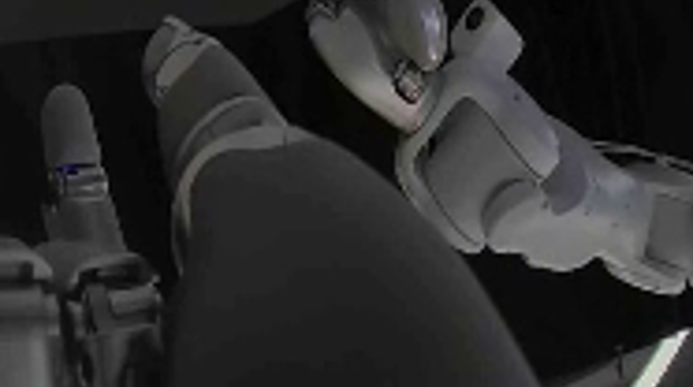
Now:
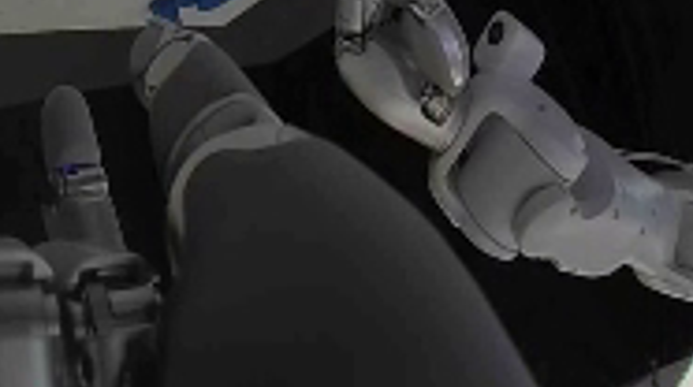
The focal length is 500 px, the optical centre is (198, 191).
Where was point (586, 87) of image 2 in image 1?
[564, 71]
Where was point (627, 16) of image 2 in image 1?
[608, 5]
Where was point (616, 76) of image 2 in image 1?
[594, 63]
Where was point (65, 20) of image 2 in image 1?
out of view
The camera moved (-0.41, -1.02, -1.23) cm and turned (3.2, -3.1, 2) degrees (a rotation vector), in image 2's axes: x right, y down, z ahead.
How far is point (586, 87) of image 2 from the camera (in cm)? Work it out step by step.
In image 1: (564, 71)
Lens distortion: too large to triangulate
Depth ≈ 124.9 cm
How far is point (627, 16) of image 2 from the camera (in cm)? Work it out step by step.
In image 1: (608, 5)
Lens distortion: too large to triangulate
Depth ≈ 109.7 cm
